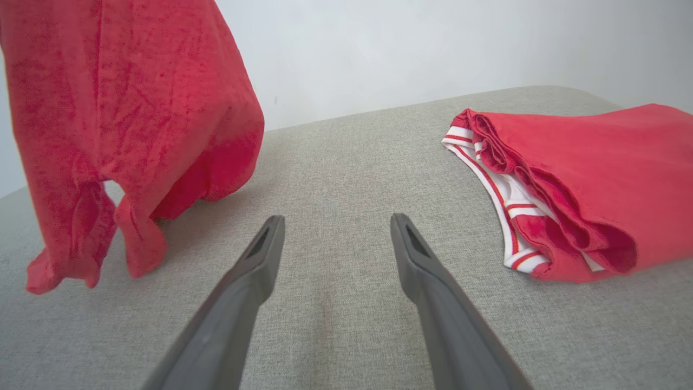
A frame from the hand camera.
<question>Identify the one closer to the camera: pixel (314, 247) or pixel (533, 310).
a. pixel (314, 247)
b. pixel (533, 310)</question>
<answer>b. pixel (533, 310)</answer>
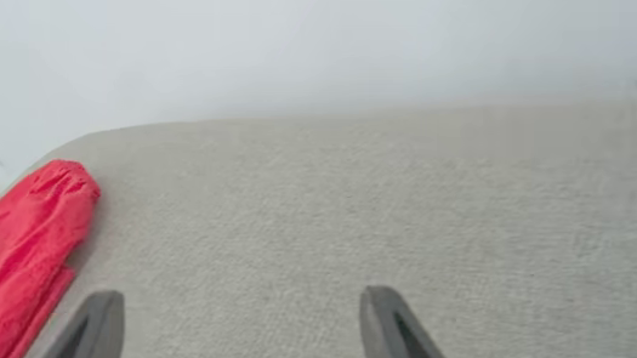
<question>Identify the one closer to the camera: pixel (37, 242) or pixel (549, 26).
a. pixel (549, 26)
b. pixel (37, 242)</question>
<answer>b. pixel (37, 242)</answer>
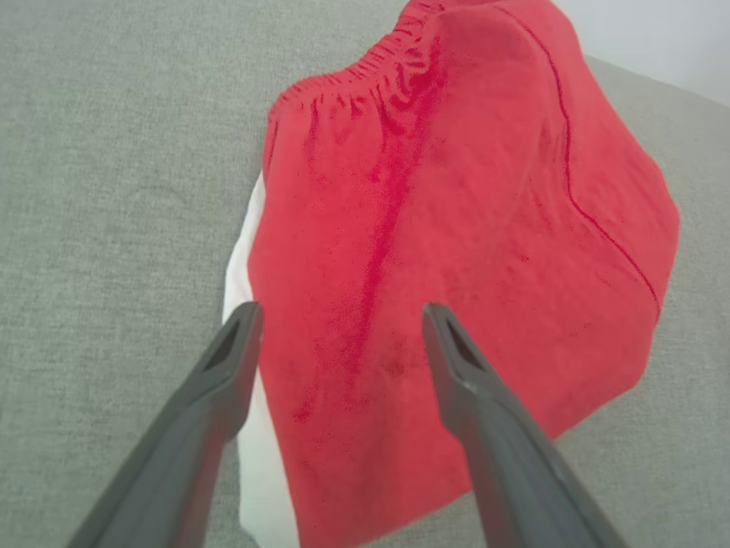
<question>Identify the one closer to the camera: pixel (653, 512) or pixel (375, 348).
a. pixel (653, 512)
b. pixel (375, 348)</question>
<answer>b. pixel (375, 348)</answer>
